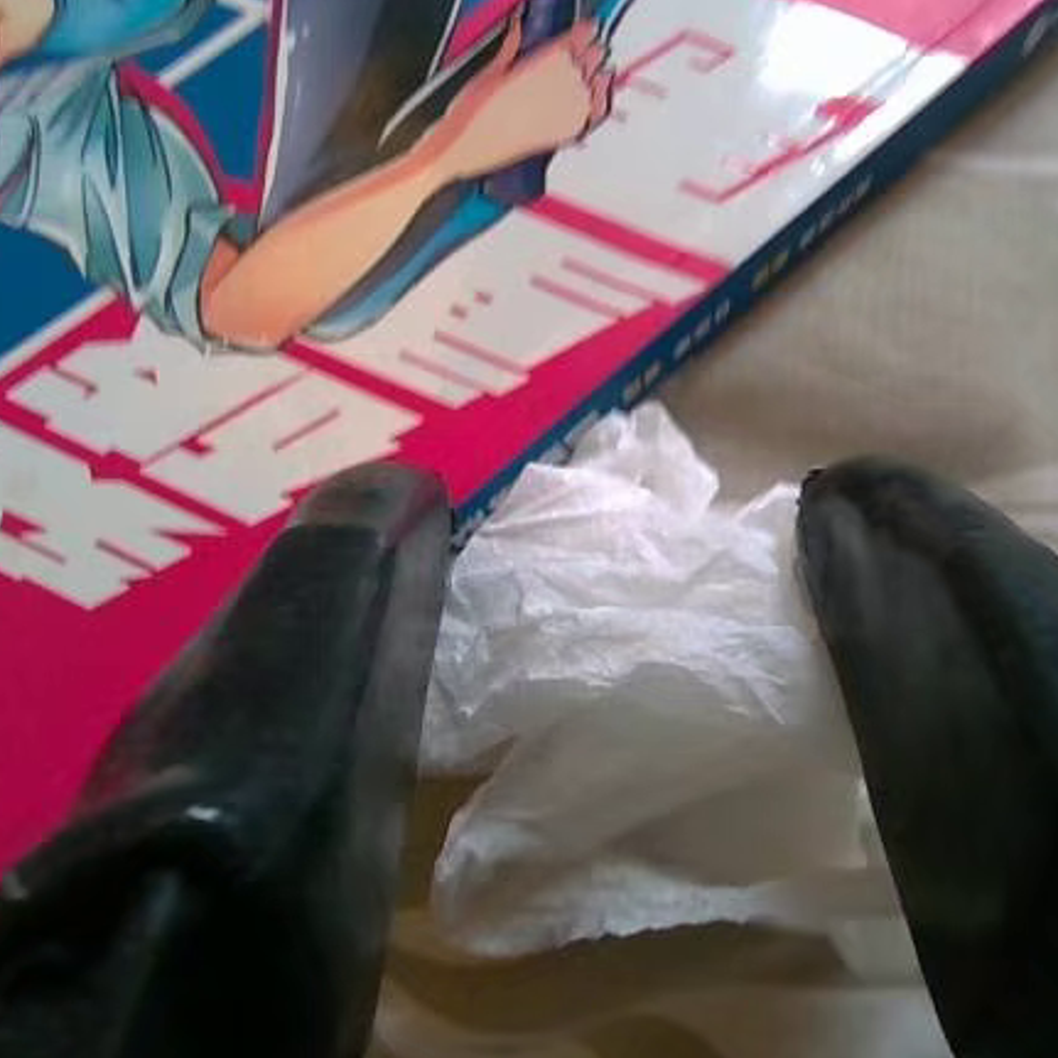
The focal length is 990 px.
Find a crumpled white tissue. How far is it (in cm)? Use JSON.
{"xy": [617, 713], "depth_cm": 10.1}
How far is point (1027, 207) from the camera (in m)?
0.129
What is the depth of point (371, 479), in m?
0.105
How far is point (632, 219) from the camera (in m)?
0.121
